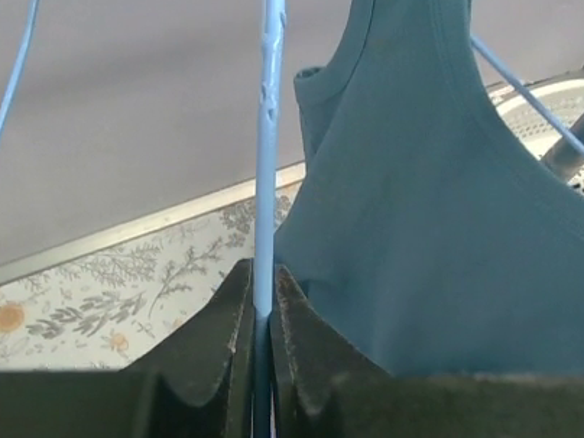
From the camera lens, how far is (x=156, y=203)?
1.984 ft

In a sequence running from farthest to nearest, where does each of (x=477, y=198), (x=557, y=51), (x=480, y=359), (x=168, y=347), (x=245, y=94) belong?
(x=557, y=51) → (x=245, y=94) → (x=480, y=359) → (x=477, y=198) → (x=168, y=347)

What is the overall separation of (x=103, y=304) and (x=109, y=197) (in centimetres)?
10.4

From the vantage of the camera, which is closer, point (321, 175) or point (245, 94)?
point (321, 175)

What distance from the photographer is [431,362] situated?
427mm

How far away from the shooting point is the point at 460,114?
12.14 inches

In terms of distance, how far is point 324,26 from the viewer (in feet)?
1.640

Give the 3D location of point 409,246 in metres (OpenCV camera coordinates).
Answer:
(0.080, 0.019, 0.391)

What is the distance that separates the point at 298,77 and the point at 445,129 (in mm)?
148

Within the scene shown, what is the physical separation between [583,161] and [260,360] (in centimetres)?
33.8

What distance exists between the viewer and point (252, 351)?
9.3 centimetres

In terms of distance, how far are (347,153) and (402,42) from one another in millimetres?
98

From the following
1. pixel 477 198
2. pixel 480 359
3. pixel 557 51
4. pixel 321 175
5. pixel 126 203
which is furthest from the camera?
pixel 557 51

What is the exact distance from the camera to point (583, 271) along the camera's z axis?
276mm

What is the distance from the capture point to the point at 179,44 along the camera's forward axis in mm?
431

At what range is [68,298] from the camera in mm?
536

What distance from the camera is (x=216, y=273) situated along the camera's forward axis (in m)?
0.575

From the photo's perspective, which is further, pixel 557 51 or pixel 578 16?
pixel 557 51

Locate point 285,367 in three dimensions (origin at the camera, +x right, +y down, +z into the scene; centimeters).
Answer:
(-0.1, 2.1, 8.0)

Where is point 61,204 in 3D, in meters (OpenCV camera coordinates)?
(-0.218, -0.014, 0.526)

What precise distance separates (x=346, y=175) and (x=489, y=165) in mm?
120

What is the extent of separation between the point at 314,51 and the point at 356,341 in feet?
0.869

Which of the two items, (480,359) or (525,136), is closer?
(480,359)
